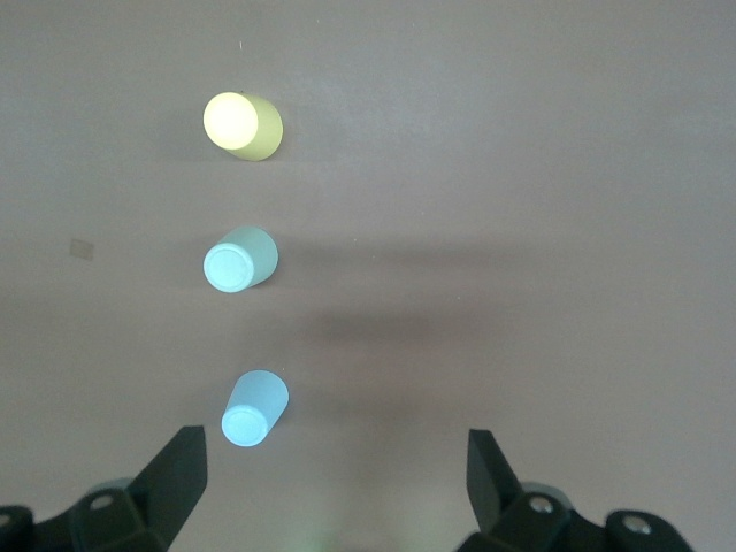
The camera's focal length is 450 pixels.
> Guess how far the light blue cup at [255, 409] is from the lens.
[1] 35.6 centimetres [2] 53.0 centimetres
2
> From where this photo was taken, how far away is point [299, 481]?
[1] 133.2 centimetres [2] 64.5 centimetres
2
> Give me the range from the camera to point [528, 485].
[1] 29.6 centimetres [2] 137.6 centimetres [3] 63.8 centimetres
3
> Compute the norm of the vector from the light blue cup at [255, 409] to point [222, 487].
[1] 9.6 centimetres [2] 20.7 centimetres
2
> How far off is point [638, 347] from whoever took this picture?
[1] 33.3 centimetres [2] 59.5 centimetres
2
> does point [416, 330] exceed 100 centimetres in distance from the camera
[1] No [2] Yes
1
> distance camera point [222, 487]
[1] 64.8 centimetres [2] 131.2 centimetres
1
